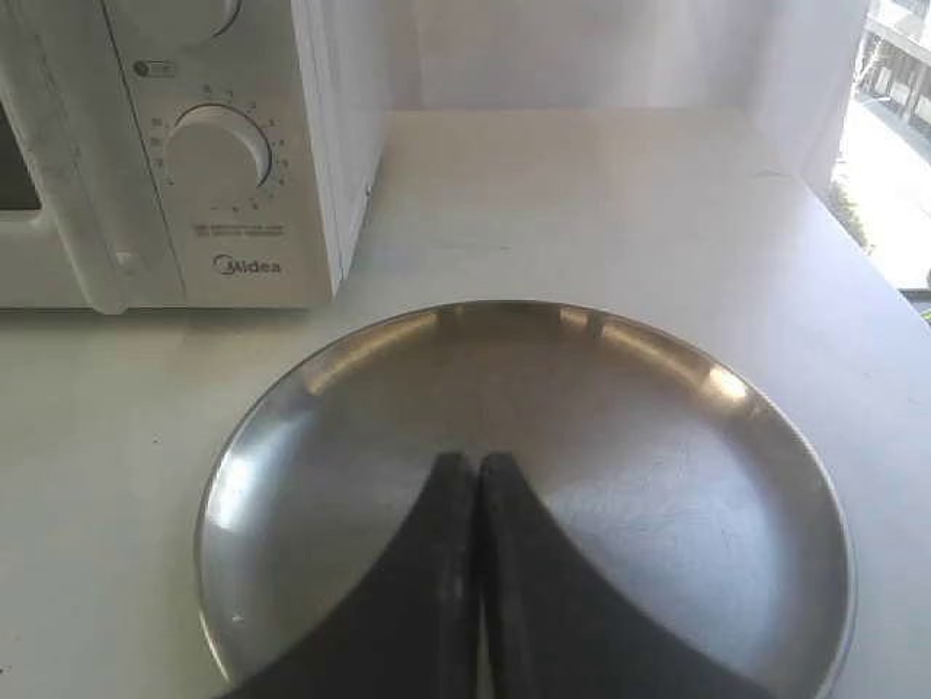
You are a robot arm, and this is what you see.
Operator: In which direction and by how much should the end effector translate sideways to align with the microwave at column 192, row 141? I need it in inches. Answer in JSON. Use signs: + is right.
Robot: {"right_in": -4.8}
Operator: In which direction and by how much should the end effector translate sideways to align with the silver tray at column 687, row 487? I need it in inches. Answer in JSON. Count right as positive.
Robot: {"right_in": 3.6}
Operator: For the microwave, give the up-or-down offset from the gripper's boresight in the wrist image. I need it in inches. Answer in JSON. Positive means up.
Robot: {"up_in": 1.4}
Operator: How far ahead of your fingertips is the microwave, counting only the way the gripper faces? I need it in inches. Answer in JSON.
Robot: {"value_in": 9.2}
Operator: what is distance of the silver tray to the camera
I need it in inches. Answer in JSON.
Robot: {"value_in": 11.5}
